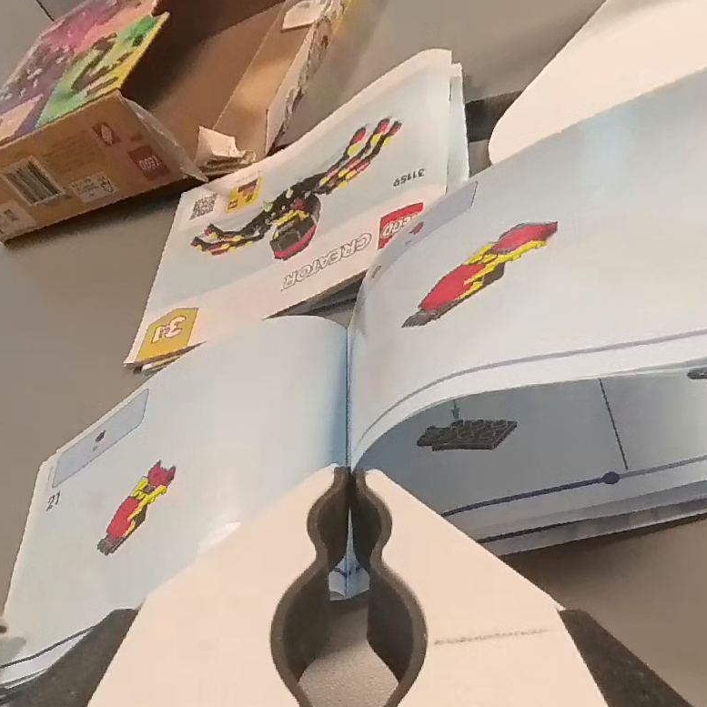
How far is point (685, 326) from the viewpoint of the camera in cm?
11.5

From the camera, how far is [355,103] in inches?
12.65

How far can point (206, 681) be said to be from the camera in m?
0.078

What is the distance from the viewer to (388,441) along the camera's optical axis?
13.6cm

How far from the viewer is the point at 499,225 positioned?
6.52 inches

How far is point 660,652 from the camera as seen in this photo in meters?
0.132

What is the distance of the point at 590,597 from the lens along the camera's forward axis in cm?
14.7

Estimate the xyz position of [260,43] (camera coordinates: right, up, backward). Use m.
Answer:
(-0.047, 0.148, -0.432)

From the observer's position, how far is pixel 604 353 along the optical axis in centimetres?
11.7

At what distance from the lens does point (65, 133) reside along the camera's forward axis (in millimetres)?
373
